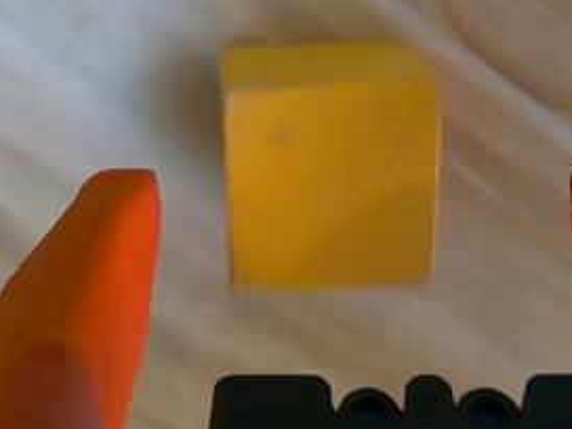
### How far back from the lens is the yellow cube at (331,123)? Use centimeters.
around 14.4 centimeters

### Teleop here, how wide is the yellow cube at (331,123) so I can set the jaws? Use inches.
around 1.5 inches

